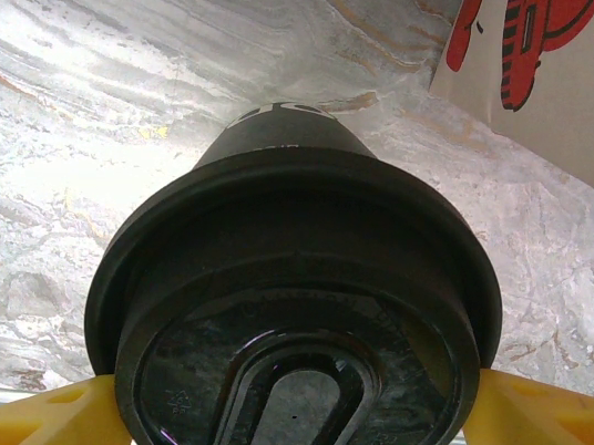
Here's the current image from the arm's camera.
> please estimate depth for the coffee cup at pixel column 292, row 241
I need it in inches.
2.7 in.
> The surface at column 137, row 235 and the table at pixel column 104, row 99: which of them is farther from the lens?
The table at pixel column 104, row 99.
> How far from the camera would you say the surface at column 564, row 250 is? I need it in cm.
21.6 cm.
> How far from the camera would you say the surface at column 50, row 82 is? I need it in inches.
6.6 in.
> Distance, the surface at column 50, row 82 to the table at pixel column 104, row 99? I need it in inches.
0.8 in.
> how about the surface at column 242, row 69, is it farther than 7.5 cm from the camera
Yes.
